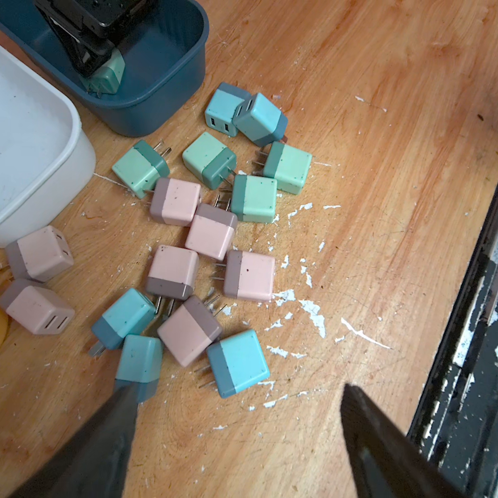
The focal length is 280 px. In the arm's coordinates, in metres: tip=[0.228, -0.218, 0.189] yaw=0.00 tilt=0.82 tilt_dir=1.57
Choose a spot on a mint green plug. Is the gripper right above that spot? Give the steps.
Mint green plug: pixel (254, 189)
Where the gripper would land: (236, 369)
Offset right in the image: about 0.020 m
Offset up in the image: about 0.158 m
Image right, in the arm's axes = (cos(yaw), sin(yaw)) = (cos(0.00), sin(0.00)) = (1.000, 0.000)
Image up, in the arm's axes = (-sin(yaw), cos(yaw)) = (0.000, 1.000)
Move = offset right * image right + offset up * image up = 0.020 * (1.000, 0.000) + 0.158 * (0.000, 1.000) = (0.020, 0.158) m
New position = tip + move = (0.228, -0.218) + (0.020, 0.158) = (0.248, -0.060) m
Distance to move = sqrt(0.020^2 + 0.158^2) = 0.159 m
Lined up (within 0.02 m)? 0.159 >= 0.02, so no
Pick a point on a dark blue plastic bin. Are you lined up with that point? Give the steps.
Dark blue plastic bin: pixel (163, 50)
Where the gripper would land: (236, 369)
Offset right in the image: about -0.094 m
Offset up in the image: about 0.365 m
Image right, in the arm's axes = (cos(yaw), sin(yaw)) = (cos(0.00), sin(0.00)) = (1.000, 0.000)
Image up, in the arm's axes = (-sin(yaw), cos(yaw)) = (0.000, 1.000)
Move = offset right * image right + offset up * image up = -0.094 * (1.000, 0.000) + 0.365 * (0.000, 1.000) = (-0.094, 0.365) m
New position = tip + move = (0.228, -0.218) + (-0.094, 0.365) = (0.134, 0.147) m
Distance to move = sqrt((-0.094)^2 + 0.365^2) = 0.377 m
Lined up (within 0.02 m)? 0.377 >= 0.02, so no
